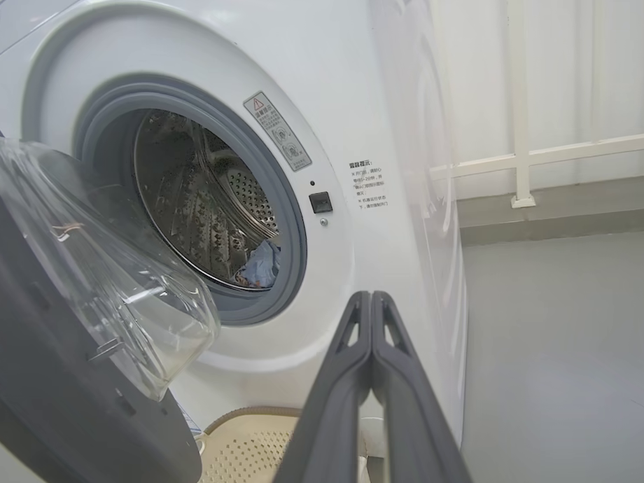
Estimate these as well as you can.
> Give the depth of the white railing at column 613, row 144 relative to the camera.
83.5 centimeters from the camera.
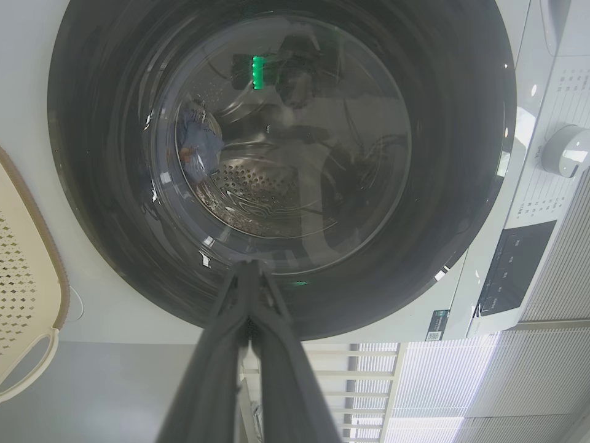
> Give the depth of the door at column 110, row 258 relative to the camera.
33.8 centimeters from the camera.
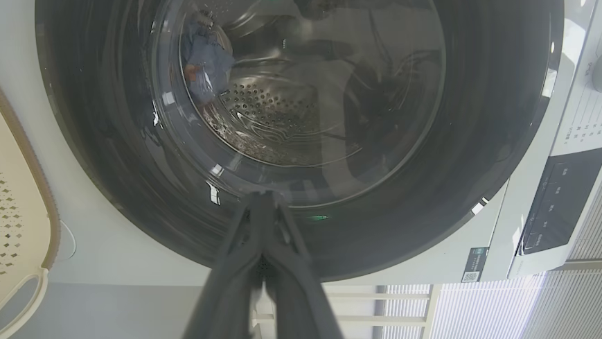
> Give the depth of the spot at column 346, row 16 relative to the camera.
32.0 centimeters from the camera.
